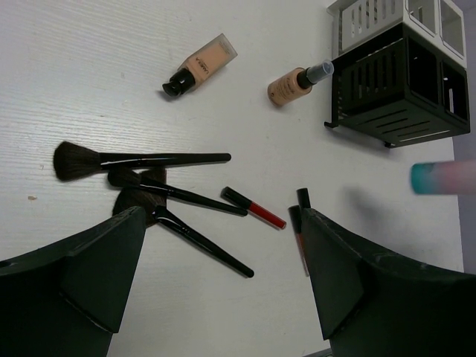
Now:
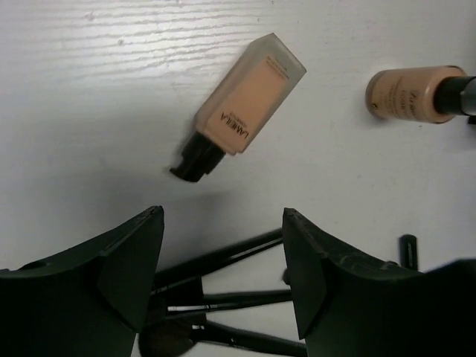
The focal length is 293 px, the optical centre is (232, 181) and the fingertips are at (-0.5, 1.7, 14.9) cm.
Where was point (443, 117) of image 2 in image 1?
[305, 90]
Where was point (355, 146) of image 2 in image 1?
[264, 118]
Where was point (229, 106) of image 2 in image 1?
[200, 56]
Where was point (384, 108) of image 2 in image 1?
[276, 93]
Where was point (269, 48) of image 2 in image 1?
[220, 39]
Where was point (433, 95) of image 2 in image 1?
[296, 78]
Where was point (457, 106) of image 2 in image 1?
[307, 80]
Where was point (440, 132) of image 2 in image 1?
[310, 126]
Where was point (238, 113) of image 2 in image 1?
[204, 60]
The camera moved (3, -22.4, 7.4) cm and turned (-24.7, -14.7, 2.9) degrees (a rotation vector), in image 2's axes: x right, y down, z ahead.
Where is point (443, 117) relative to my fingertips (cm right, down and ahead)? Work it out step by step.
Same point in image 1: (305, 90)
Lens distortion: small
With the camera's turn undone = (305, 90) rotated by (24.7, 14.7, -2.9) degrees = (422, -118)
Disparity in y = -118 - 117 = -235 px
Pixels from centre = -118 - 181 = -299 px
Depth = (focal length * move down - pixels from centre * move ahead) / disparity = (293 * (-22.4) - (-299) * 7.4) / (-235) = (-6563.2 - (-2212.6)) / (-235) = -4350.6 / (-235) = 18.5 cm
Right of the camera ≈ 13.5 cm
Down from the camera ≈ -4.1 cm
From the fingertips = (right, down, depth) - fingertips = (13.5, -4.1, 18.5) - (-0.5, 1.7, 14.9) = (14.0, -5.8, 3.6) cm
If I closed now, would that point be between the fingertips? no
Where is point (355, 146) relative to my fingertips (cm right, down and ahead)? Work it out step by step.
Same point in image 1: (264, 118)
Lens distortion: small
With the camera's turn undone = (264, 118) rotated by (24.7, 14.7, -2.9) degrees = (355, -55)
Disparity in y = -55 - 146 = -201 px
Pixels from centre = -55 - 181 = -236 px
Depth = (focal length * move down - pixels from centre * move ahead) / disparity = (293 * (-22.4) - (-236) * 7.4) / (-201) = (-6563.2 - (-1746.4)) / (-201) = -4816.8 / (-201) = 24.0 cm
Right of the camera = (x - centre x) * depth / focal length = (355 - 232) * 24.0 / 293 = 10.1 cm
Down from the camera = (y - centre y) * depth / focal length = (146 - 181) * 24.0 / 293 = -2.9 cm
From the fingertips = (right, down, depth) - fingertips = (10.1, -2.9, 24.0) - (-0.5, 1.7, 14.9) = (10.6, -4.6, 9.1) cm
If I closed now, would that point be between the fingertips? no
